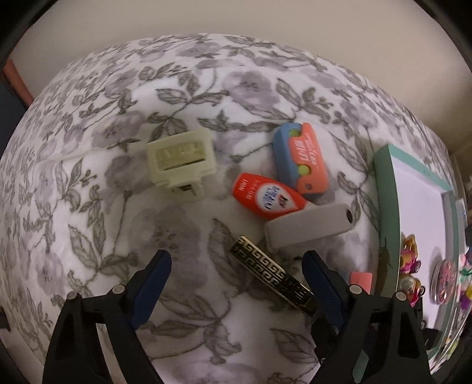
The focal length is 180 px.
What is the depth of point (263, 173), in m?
0.151
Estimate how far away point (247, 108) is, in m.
0.173
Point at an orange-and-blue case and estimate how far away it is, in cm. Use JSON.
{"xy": [301, 161], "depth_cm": 13.4}
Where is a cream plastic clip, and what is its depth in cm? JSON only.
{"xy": [181, 159], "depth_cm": 12.7}
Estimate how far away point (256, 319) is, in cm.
11.6
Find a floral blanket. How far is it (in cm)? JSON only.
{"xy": [88, 177], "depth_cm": 14.3}
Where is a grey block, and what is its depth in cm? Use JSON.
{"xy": [310, 229], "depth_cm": 9.5}
